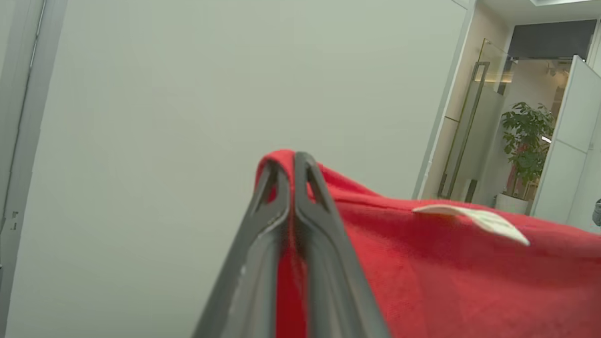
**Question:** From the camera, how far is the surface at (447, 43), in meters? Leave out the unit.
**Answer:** 0.876

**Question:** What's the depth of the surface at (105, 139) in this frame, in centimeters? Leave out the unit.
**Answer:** 56.0

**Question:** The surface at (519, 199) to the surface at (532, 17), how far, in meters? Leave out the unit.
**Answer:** 2.055

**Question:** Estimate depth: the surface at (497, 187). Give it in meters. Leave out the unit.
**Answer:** 4.235

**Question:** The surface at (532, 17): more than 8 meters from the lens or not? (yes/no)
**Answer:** No

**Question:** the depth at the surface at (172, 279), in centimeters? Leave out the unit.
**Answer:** 68.4

